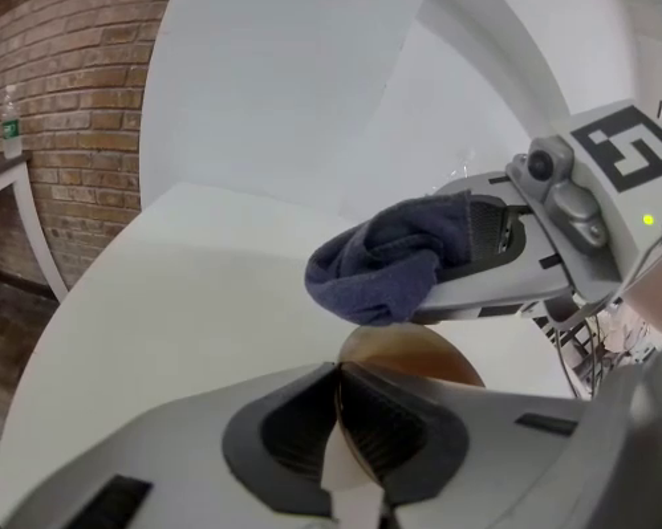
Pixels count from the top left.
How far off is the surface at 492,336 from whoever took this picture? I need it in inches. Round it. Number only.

11

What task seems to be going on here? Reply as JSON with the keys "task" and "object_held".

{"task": "handling a cloth over a white surface, near a rounded brownish object", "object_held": "cloth"}

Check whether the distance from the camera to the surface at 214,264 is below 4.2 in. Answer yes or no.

no

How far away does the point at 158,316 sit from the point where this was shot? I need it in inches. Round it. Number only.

5

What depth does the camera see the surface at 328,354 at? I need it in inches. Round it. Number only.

6

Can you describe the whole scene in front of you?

A gripper on the right holds a bunched-up cloth above a white surface, while your own gripper's dark-tipped jaws are at the bottom of the view. A rounded brownish object sits just beyond your jaws. White panels stand behind the surface, and a brick wall with a clear bottle near it is on the left.

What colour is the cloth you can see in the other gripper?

The cloth is dark blue.

